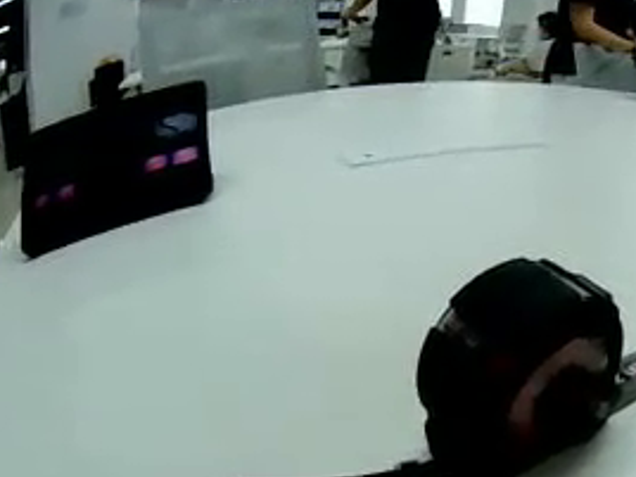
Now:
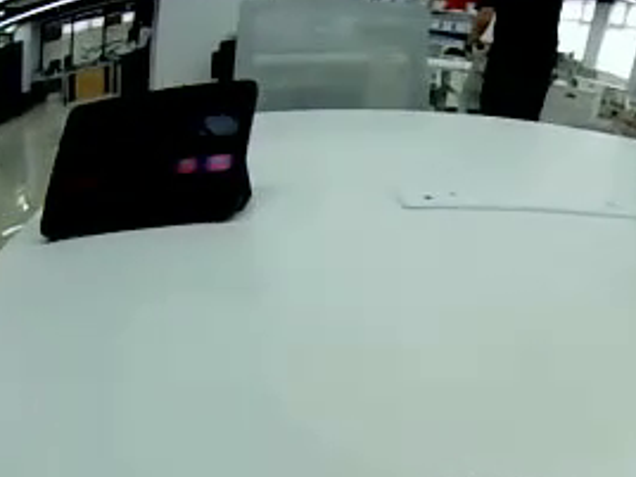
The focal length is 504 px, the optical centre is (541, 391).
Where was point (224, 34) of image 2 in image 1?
[98, 61]
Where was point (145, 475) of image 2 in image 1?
[228, 377]
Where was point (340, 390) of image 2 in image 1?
[363, 290]
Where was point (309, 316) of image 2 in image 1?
[314, 251]
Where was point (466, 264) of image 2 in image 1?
[420, 197]
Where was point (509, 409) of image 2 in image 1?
hidden
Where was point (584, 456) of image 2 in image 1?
hidden
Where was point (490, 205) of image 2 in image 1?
[419, 154]
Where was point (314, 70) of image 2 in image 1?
[216, 71]
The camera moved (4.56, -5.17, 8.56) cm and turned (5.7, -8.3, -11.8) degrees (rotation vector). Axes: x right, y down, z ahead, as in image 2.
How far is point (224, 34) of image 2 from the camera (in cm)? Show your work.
In image 1: (98, 61)
Lens distortion: too large to triangulate
Depth ~ 294.6 cm
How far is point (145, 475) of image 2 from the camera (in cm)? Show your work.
In image 1: (228, 377)
Lens distortion: too large to triangulate
Depth ~ 17.1 cm
